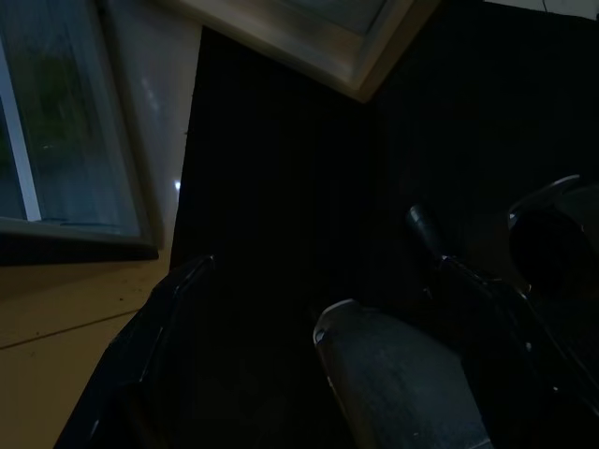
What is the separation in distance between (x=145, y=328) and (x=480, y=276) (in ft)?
0.248

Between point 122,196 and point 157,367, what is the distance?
0.601 metres

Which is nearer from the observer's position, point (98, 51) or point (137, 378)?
point (137, 378)

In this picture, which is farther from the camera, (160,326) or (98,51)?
(98,51)

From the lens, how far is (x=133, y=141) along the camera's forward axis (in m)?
0.721

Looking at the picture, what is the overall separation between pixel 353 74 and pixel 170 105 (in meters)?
0.354

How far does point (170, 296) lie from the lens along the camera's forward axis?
0.083m

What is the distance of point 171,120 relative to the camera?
0.735 m

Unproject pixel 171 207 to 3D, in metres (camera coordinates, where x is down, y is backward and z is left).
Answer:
(-0.032, -0.709, 0.243)

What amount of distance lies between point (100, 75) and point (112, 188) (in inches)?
7.62

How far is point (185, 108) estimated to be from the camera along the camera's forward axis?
0.740 meters

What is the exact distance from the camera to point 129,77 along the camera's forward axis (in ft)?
2.398

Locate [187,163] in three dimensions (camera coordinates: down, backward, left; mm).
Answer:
(-116, -724, 218)

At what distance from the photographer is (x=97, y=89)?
630 mm

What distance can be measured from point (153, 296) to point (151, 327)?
0.014 m

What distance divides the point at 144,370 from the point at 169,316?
0.013m

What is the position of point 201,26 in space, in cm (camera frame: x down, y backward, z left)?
(-40.0, -76.6, 20.4)

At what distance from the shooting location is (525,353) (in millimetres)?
70

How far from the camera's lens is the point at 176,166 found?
0.721 metres

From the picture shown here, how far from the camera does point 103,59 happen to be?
65.3 cm

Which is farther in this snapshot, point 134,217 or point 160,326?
point 134,217
